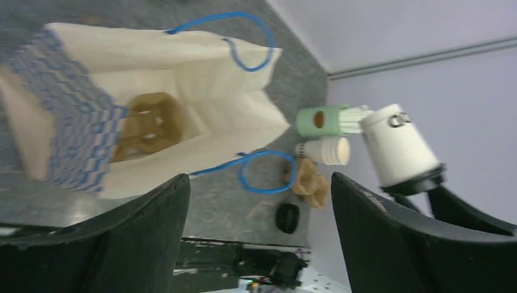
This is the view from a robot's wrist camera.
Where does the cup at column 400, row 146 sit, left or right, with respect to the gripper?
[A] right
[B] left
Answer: [A]
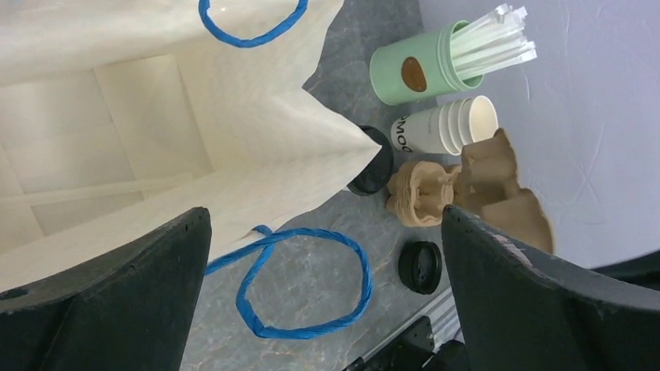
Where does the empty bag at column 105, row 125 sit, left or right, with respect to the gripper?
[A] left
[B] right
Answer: [A]
